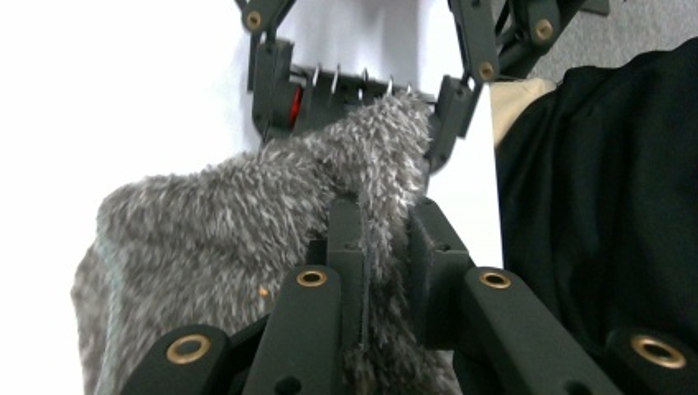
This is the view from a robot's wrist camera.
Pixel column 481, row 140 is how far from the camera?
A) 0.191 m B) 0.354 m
A
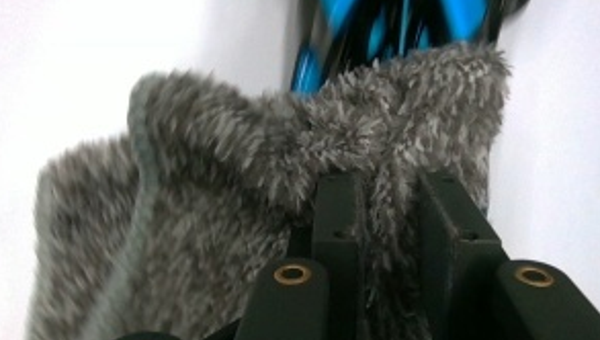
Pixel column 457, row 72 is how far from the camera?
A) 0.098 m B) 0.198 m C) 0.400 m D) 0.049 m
A
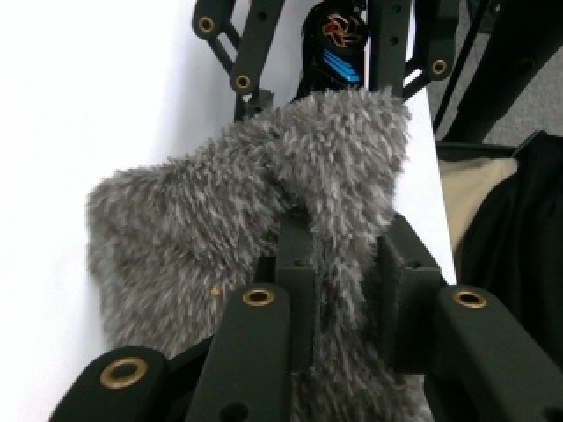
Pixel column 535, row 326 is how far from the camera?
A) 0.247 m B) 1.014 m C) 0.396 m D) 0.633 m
A
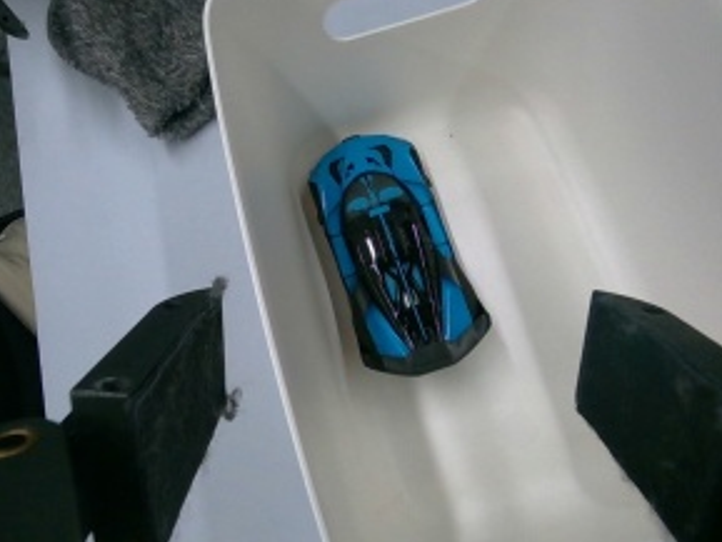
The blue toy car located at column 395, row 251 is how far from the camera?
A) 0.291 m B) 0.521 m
A
